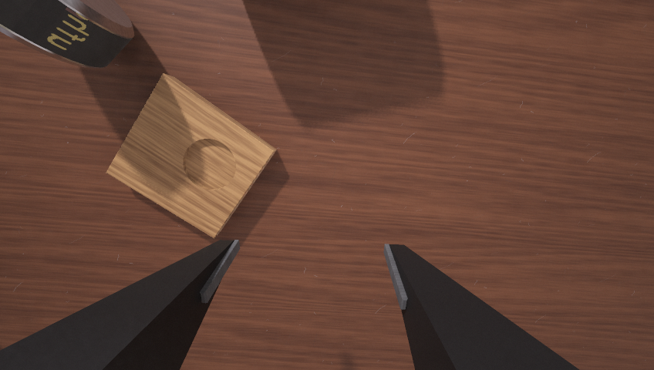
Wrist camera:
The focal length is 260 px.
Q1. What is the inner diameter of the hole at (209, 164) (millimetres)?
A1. 39 millimetres

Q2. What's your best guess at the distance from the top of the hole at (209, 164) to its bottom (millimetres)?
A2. 4 millimetres

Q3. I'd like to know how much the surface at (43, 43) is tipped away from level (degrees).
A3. 63 deg

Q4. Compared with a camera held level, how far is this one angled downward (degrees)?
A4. 77 deg

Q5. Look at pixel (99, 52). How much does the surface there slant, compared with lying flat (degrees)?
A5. 88 deg

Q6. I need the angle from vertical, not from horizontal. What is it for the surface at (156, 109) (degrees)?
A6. 90 deg

